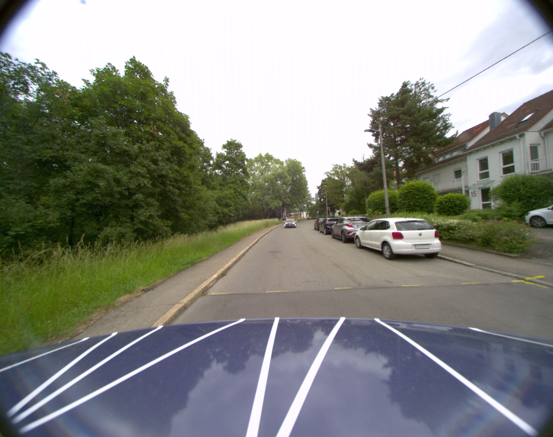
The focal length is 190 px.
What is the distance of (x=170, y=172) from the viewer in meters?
9.94

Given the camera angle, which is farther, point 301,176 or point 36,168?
point 301,176

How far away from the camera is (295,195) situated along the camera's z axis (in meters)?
54.6

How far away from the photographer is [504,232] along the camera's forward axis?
19.5ft

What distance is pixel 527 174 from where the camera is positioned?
1123 centimetres

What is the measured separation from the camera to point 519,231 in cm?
575

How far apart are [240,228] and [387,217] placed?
15.0 metres

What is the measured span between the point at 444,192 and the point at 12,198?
2268 cm

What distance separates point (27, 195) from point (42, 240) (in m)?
1.61

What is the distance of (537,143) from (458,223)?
1575cm

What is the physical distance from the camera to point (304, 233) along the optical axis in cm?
1106

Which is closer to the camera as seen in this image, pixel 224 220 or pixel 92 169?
pixel 92 169

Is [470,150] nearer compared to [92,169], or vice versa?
[92,169]

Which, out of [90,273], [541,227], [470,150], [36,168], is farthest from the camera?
[470,150]

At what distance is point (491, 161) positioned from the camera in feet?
56.0

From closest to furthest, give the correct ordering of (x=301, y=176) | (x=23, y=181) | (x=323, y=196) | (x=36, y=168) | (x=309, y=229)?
(x=36, y=168)
(x=23, y=181)
(x=309, y=229)
(x=301, y=176)
(x=323, y=196)

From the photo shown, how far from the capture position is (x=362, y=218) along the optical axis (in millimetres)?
8797

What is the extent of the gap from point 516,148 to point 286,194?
39144 mm

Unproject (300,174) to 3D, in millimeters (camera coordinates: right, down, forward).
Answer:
(6113, -12429, 52543)

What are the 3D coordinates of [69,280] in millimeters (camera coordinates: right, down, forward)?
(-4791, 1369, 4465)

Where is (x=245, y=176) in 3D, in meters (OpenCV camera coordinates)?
(-4.80, -6.69, 29.33)

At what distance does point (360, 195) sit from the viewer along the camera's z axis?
113 feet

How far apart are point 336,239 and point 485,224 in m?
5.06
